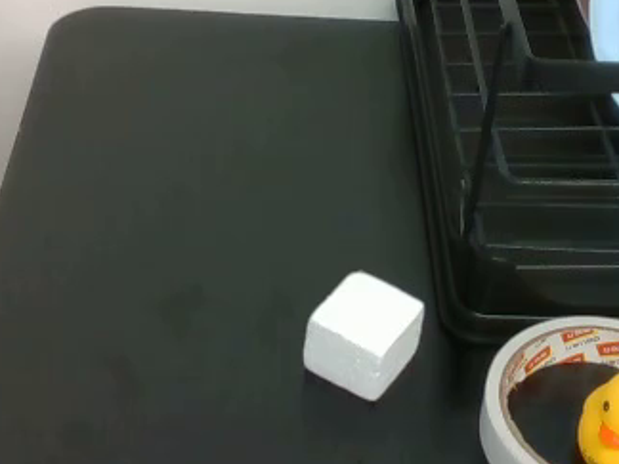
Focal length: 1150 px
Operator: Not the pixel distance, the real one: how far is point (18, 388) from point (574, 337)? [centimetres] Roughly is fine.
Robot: 22 cm.
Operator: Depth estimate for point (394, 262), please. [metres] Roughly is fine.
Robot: 0.52 m.
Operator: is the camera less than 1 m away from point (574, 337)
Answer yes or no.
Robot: Yes.
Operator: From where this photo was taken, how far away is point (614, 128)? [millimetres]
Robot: 572 mm.
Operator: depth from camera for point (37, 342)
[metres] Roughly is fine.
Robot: 0.48 m.
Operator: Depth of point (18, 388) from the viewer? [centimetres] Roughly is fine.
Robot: 46 cm.
